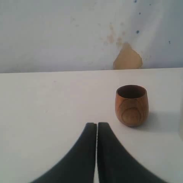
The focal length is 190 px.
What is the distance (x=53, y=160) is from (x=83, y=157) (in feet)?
1.021

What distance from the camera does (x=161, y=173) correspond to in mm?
318

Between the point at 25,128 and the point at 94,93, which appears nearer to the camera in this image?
the point at 25,128

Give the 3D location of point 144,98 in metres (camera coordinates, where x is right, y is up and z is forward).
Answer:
(0.110, -0.015, 0.393)

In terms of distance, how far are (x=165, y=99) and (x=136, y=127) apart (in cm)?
14.8

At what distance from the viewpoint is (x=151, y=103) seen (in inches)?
19.83

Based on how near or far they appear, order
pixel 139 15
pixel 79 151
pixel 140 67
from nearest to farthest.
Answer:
pixel 79 151 < pixel 139 15 < pixel 140 67

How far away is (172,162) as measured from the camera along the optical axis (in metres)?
0.336

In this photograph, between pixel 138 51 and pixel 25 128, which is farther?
pixel 138 51

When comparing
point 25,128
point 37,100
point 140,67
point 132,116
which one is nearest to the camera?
point 132,116

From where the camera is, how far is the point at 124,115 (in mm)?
407

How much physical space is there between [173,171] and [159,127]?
114 mm

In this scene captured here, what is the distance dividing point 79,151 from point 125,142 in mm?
323

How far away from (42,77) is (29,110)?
0.243m

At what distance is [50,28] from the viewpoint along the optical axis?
2.410 ft

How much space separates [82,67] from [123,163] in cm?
74.1

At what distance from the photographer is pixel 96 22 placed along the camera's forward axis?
700mm

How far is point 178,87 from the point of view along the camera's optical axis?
1.888 ft

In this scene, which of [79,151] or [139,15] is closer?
[79,151]

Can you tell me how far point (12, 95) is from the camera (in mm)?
628

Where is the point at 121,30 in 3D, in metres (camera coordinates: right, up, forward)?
(0.114, 0.232, 0.698)

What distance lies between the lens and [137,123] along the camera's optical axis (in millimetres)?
408

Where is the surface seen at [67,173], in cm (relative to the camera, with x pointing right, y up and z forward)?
(-0.8, -2.8, 6.6)
